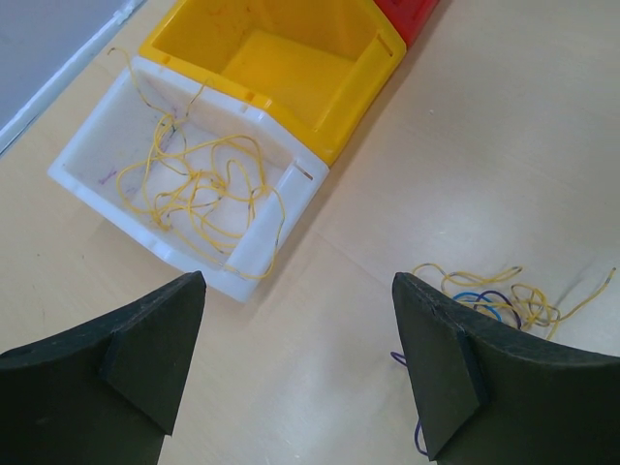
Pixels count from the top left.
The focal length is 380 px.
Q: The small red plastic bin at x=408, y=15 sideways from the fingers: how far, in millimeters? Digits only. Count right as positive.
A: 82
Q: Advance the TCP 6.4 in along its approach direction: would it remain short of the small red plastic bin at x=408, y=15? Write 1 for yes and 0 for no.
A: 1
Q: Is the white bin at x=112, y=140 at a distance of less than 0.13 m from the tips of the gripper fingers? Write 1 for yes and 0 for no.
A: 0
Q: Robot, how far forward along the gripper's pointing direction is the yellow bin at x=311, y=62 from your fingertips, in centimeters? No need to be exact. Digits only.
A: 27
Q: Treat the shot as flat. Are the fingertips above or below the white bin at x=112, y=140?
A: below
